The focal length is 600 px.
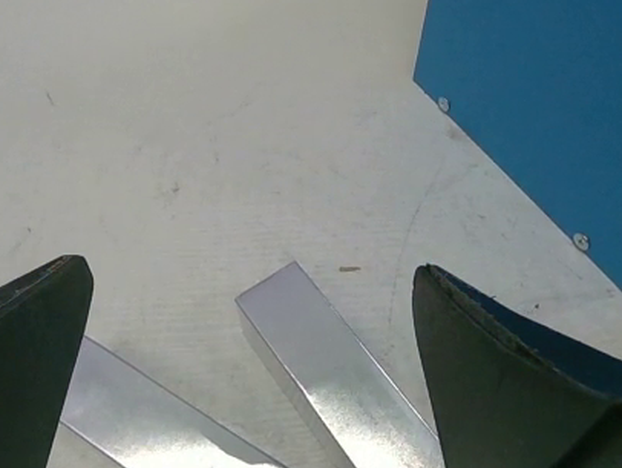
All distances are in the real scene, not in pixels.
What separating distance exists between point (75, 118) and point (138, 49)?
0.079m

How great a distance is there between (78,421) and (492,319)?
0.220 m

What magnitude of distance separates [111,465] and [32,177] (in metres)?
0.199

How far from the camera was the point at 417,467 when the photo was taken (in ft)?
0.850

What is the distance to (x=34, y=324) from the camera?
115mm

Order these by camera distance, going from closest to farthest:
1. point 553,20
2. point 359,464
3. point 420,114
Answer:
1. point 359,464
2. point 553,20
3. point 420,114

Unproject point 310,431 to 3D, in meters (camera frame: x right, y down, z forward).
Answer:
(-0.001, 0.099, 0.308)

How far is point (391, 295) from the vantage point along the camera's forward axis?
13.72 inches

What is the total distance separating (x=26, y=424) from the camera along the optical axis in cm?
11.2

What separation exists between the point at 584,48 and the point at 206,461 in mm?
259

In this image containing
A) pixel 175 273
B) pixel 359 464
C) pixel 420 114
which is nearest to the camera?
pixel 359 464

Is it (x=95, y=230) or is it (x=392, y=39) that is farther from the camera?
(x=392, y=39)

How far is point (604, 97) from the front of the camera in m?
0.297

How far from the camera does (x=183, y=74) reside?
441 millimetres

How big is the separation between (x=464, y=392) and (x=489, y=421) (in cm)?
1.2

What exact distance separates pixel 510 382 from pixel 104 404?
0.223 metres

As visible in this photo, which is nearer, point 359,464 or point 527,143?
point 359,464

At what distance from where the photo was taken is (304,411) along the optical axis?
0.296m

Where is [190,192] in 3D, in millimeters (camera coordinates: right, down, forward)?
(-78, -27, 384)

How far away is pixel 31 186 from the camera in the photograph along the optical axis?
386 mm

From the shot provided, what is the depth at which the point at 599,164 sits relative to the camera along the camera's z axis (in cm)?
32.0

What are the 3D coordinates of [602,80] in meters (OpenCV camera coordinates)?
(0.139, -0.073, 0.293)
